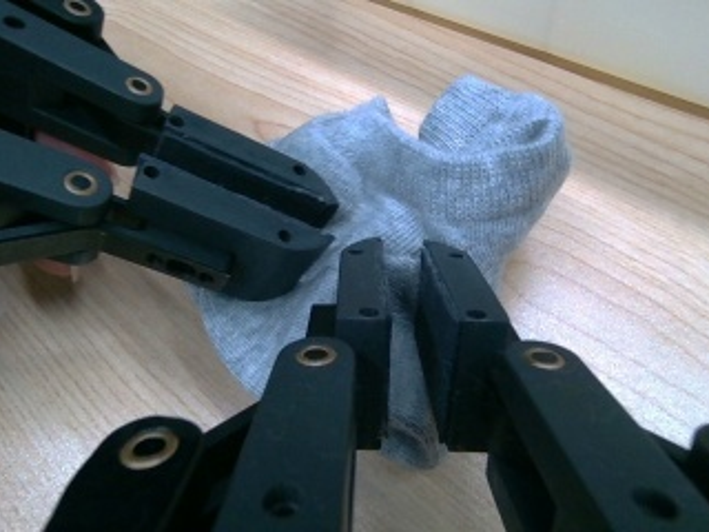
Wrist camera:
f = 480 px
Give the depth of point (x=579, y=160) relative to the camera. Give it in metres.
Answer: approx. 0.143 metres
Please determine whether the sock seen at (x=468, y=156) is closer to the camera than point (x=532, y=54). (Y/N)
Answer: Y
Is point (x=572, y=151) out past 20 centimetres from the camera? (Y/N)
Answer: N
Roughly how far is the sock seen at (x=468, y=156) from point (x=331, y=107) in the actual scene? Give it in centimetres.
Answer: approx. 9.1 centimetres
